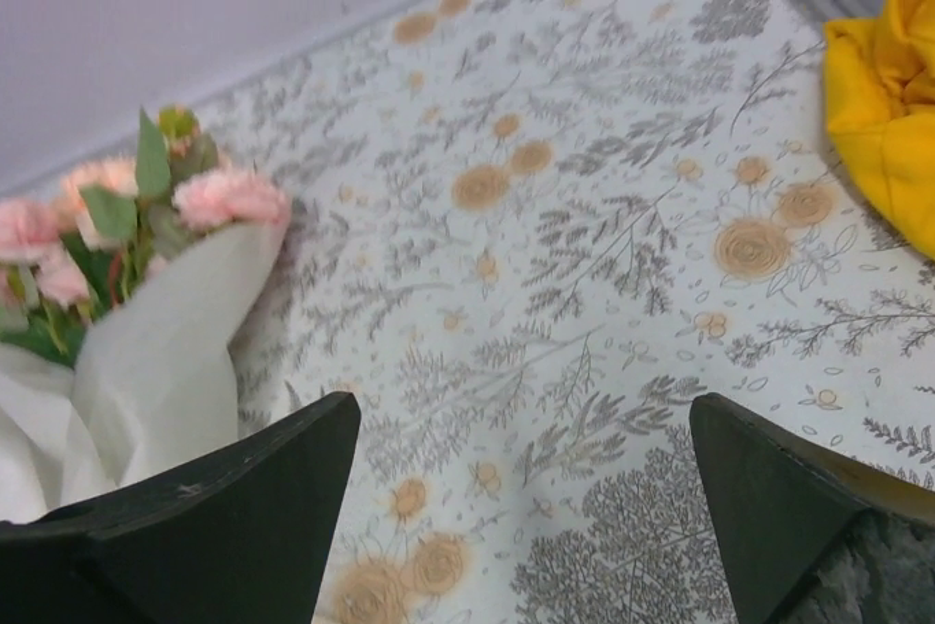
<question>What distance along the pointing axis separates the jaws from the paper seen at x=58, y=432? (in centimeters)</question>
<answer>about 7.9 centimeters</answer>
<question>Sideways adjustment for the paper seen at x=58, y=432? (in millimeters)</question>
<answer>250 millimeters left</answer>
